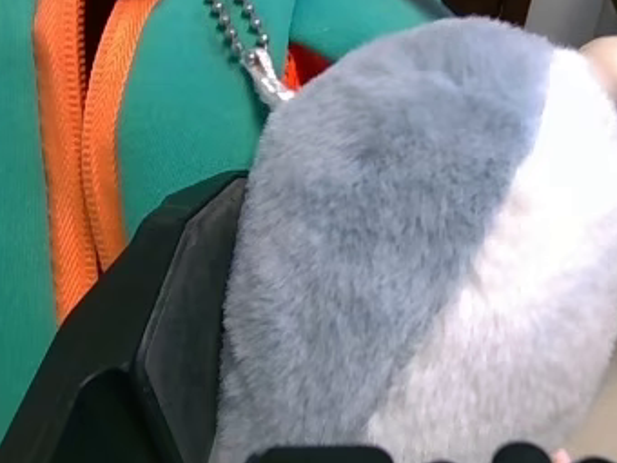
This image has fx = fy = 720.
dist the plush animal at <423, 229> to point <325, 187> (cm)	1.6
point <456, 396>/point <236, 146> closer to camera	point <456, 396>
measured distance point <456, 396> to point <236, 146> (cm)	6.6
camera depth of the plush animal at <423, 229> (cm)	9.6
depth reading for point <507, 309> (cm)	9.1
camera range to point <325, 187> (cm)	10.3
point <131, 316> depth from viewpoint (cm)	8.8
